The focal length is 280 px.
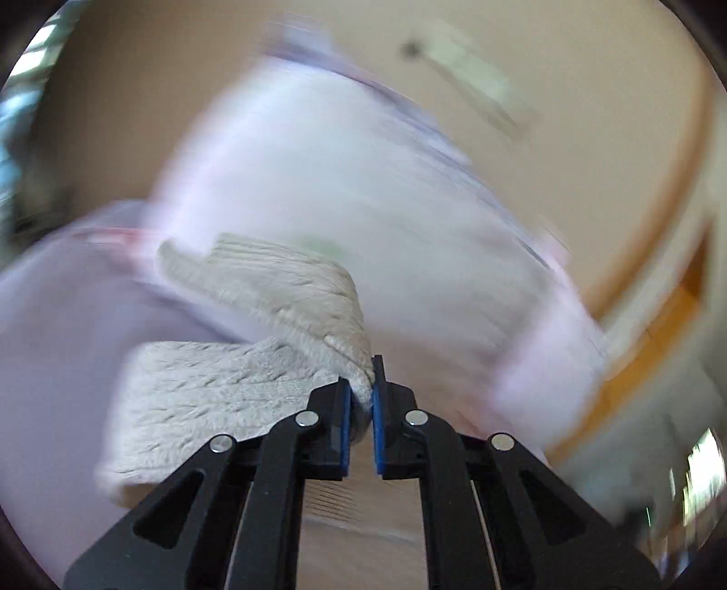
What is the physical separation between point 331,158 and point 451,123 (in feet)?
0.793

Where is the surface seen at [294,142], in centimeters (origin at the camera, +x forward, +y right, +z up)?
(23.6, -6.7, 15.0)

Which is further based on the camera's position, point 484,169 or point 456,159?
point 484,169

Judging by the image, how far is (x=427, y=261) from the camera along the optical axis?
30.5 cm

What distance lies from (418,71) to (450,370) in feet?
1.503

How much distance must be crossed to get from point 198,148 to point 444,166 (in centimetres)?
27.6

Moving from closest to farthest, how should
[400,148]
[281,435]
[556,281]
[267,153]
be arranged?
[281,435] → [267,153] → [400,148] → [556,281]

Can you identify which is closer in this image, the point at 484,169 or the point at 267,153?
the point at 267,153

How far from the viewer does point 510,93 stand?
12.82 inches

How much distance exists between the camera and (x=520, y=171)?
406 millimetres

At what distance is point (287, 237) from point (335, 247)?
0.047 meters

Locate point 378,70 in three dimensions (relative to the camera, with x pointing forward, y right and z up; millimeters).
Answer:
(308, 23, 330)

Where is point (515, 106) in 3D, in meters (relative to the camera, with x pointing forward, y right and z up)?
(0.339, 0.261, 0.324)

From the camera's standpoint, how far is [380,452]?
7.0 centimetres

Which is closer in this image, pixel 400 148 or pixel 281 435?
pixel 281 435

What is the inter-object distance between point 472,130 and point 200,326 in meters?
0.467

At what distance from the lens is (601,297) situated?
1.920 feet

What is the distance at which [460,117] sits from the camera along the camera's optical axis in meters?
0.354

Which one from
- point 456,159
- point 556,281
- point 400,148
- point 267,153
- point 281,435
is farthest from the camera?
point 556,281

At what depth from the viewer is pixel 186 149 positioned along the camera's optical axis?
0.724 feet

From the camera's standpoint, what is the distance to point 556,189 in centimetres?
42.6

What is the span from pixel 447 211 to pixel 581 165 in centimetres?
40.6

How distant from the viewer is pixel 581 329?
1.556 feet
